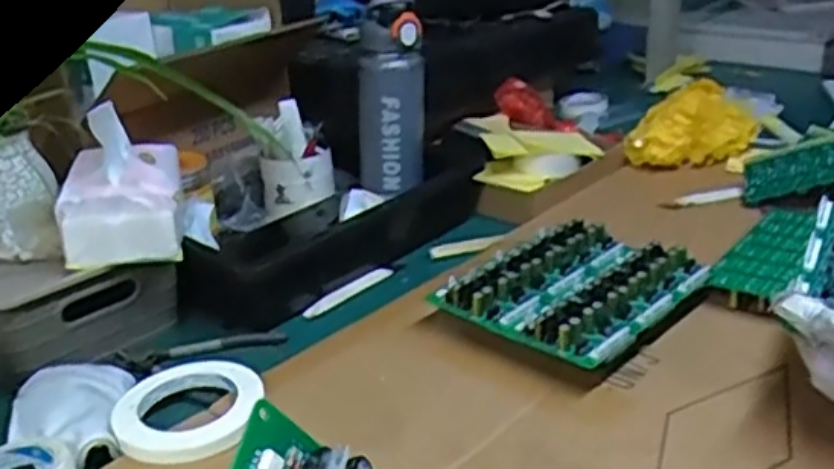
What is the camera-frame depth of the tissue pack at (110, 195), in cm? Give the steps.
Edges: (109, 100), (109, 266)
True size parallel to the image plane ≈ 14.8 cm
Size in pixels = 266 − 100 = 166 px
Focal length ≈ 860 px
Depth = focal length × true size ÷ size in pixels = 860 × 14.8 ÷ 166 = 76.7 cm
